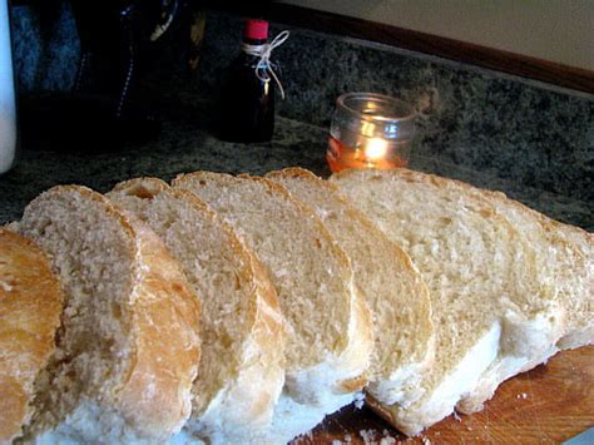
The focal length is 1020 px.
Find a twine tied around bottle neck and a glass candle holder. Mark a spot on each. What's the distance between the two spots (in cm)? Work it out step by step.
Twine tied around bottle neck: pixel (266, 59), depth ≈ 92.2 cm
Glass candle holder: pixel (370, 132), depth ≈ 89.0 cm
Offset across the image ≈ 11.5 cm
Depth offset = 92.2 − 89.0 = 3.2 cm
Total distance = √(offset across the image² + depth offset²) = √(11.5² + 3.2²) = 11.9 cm
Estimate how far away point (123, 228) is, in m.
0.622
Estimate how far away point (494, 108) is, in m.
0.918
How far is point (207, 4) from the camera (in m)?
1.035
